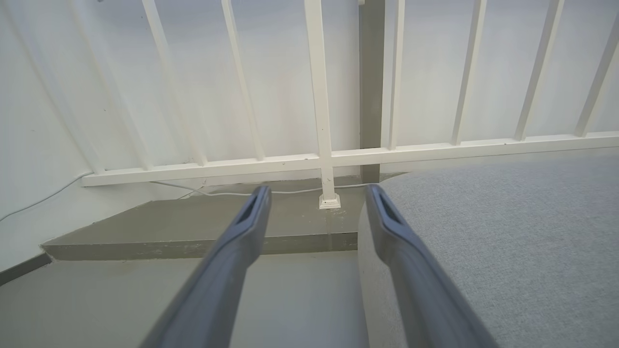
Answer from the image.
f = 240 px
pixel [102, 65] camera depth: 631 mm
pixel [125, 192] camera depth: 894 mm
pixel [66, 171] camera depth: 751 mm
pixel [187, 147] camera depth: 977 mm
pixel [356, 92] camera depth: 860 mm
pixel [509, 141] camera depth: 667 mm
